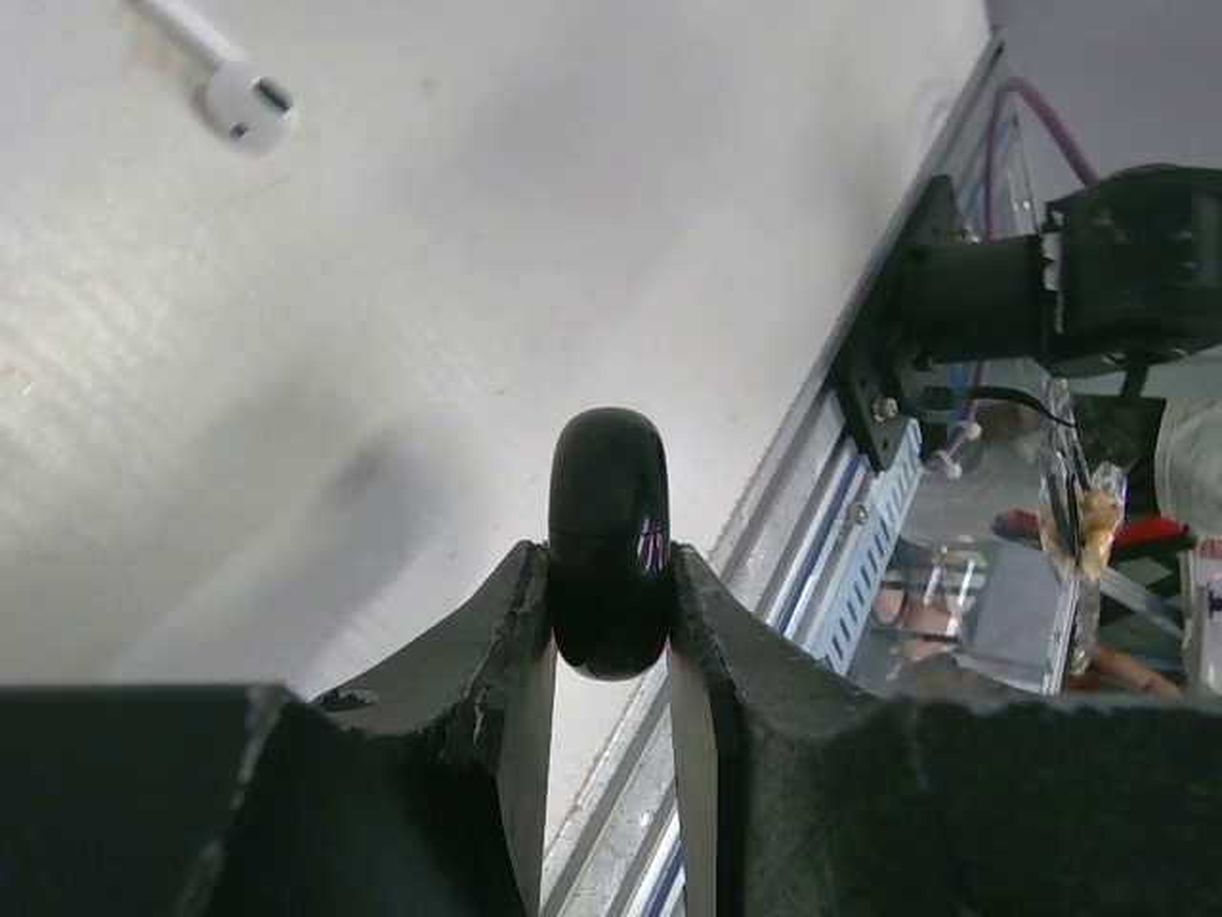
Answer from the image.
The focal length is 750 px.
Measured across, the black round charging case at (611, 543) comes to 20mm.
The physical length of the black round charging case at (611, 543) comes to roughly 46mm.
